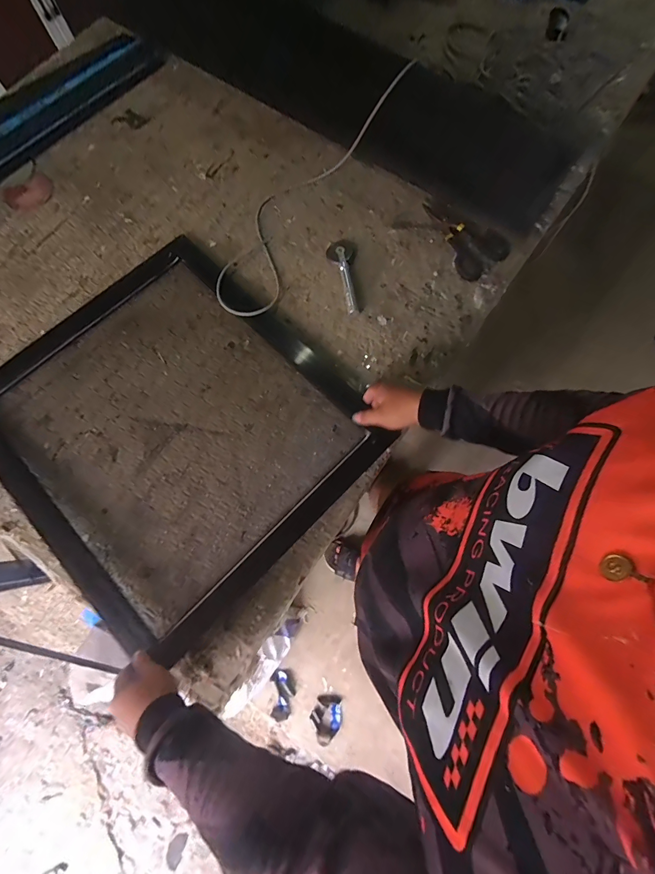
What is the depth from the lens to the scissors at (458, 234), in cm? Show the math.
Edges: (423, 203), (503, 261)
Real size across the view ≈ 20.2 cm
Apparent size = √((503 - 423)² + (261 - 203)²) = 99 px
Focal length ≈ 360 px
Depth = focal length × real size / apparent size = 360 × 20.2 / 99 = 73.5 cm
